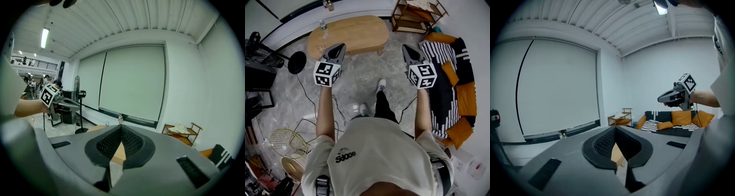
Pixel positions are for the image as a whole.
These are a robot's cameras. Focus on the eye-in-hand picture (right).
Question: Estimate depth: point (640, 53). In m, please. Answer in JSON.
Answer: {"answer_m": 1.604}

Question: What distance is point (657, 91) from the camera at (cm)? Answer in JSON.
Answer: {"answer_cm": 142.8}

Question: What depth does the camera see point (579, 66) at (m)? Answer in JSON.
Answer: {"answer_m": 1.098}

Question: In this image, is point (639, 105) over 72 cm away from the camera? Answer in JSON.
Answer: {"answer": true}

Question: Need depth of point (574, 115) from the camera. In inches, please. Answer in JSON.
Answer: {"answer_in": 39.7}

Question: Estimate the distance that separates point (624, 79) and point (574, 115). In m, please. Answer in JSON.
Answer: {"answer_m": 1.889}

